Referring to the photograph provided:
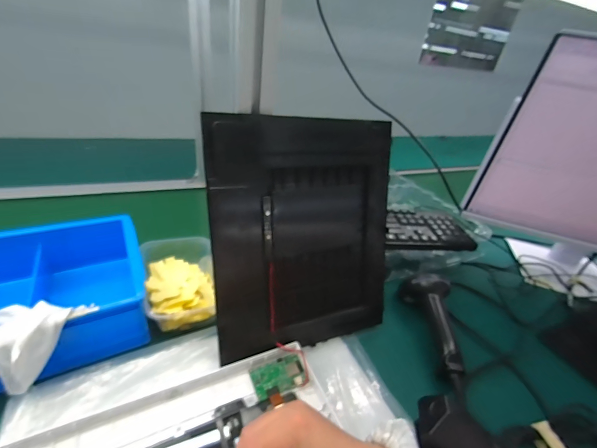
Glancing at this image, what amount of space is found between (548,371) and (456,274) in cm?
21.3

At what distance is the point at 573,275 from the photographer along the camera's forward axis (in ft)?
1.84

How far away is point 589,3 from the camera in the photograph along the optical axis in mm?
475

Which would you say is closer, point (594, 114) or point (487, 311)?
point (594, 114)

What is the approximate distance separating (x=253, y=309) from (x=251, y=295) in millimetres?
18

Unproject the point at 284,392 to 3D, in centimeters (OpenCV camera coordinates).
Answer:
(-1.5, 19.4, 34.5)

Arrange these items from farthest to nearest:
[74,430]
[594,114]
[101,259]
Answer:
[101,259], [594,114], [74,430]

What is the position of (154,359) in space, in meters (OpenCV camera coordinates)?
(-0.172, 0.162, 0.358)

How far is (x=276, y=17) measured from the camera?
632mm

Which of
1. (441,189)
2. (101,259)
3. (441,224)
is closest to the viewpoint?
(101,259)

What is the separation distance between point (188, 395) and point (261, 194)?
0.24 metres

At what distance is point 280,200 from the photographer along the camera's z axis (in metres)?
0.35

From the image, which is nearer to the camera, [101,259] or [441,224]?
[101,259]

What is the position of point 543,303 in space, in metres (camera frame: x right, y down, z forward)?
(0.435, 0.140, 0.530)

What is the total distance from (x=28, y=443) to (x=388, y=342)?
0.43 meters

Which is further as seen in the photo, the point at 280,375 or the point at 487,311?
the point at 487,311

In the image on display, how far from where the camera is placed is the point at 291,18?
2.050ft

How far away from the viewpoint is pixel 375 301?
439mm

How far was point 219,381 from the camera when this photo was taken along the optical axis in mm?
345

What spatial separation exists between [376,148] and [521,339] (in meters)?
0.37

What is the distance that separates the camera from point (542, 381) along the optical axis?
40.3cm

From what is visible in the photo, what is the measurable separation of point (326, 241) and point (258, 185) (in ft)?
0.40

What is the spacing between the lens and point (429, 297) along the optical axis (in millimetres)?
454
